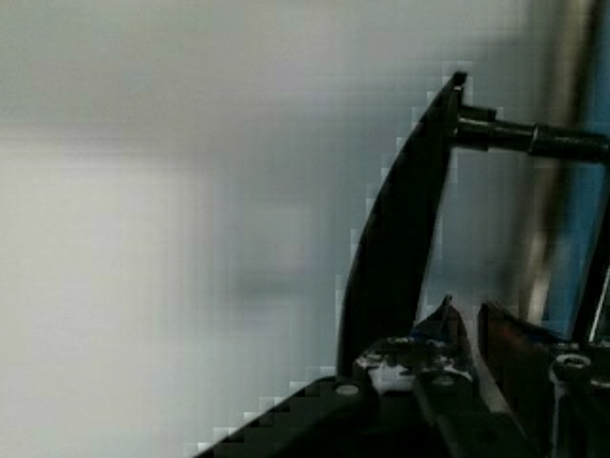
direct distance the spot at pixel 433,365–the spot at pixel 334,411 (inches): 1
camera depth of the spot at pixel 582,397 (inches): 4
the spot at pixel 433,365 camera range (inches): 5
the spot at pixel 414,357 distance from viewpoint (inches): 5
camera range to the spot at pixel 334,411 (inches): 4
